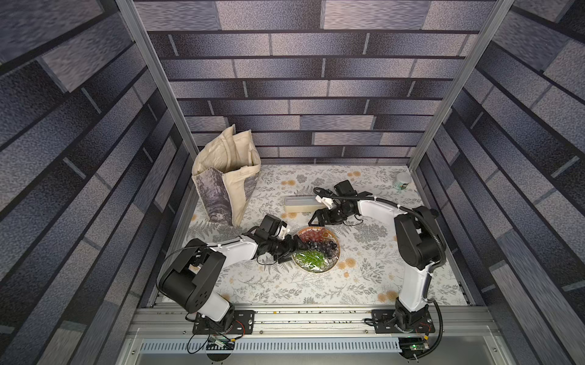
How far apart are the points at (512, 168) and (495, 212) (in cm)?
15.7
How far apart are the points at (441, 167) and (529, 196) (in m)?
0.413
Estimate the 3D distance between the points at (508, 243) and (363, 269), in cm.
46.6
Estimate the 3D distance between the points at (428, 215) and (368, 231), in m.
0.456
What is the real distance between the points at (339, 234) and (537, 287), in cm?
60.8
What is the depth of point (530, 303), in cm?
63.8
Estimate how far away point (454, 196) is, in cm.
93.8
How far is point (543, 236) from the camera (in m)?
0.603
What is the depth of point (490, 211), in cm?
76.3
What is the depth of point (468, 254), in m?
0.867
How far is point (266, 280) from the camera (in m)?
0.845
